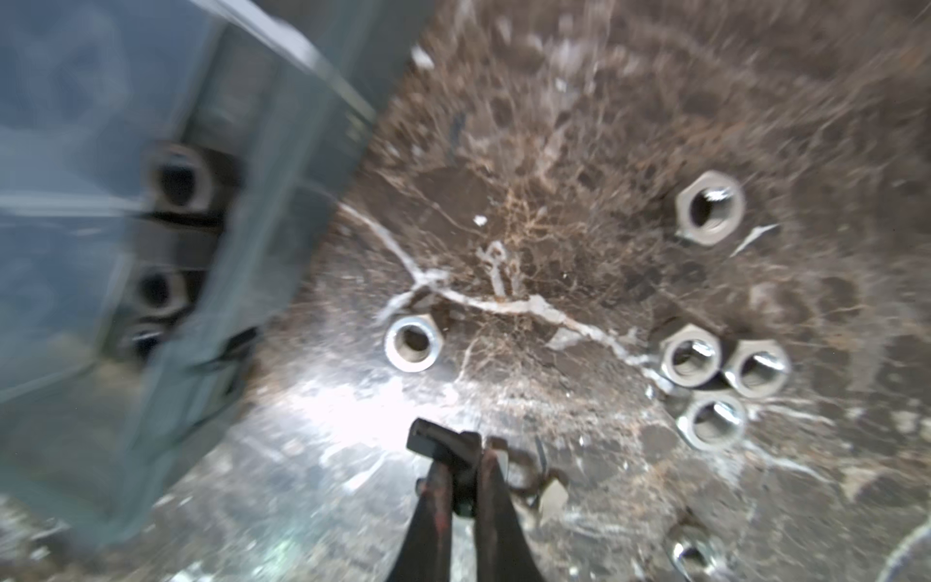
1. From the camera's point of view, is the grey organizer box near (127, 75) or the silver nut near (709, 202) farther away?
The more distant is the silver nut.
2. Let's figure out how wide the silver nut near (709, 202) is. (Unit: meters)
0.023 m
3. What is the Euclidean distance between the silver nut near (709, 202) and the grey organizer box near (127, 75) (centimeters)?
Around 19.2 cm.
